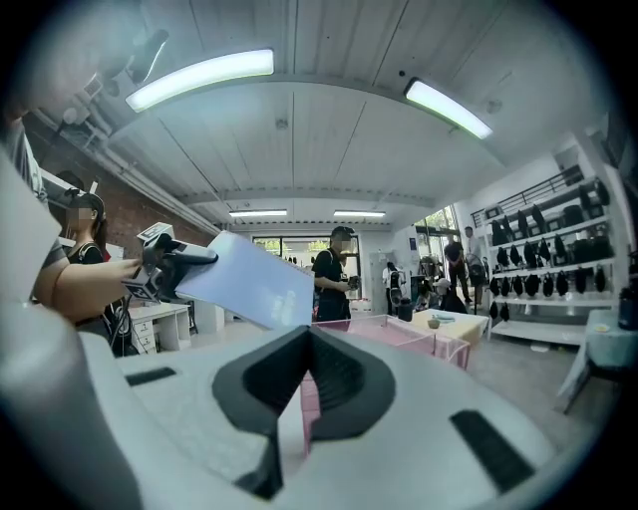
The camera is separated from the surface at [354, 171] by 2256 millimeters.
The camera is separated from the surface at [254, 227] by 4341 millimeters.
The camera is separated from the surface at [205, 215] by 3496 millimeters.
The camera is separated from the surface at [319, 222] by 4570 millimeters.
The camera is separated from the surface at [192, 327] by 2695 millimeters.
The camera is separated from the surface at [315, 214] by 3991 millimeters.
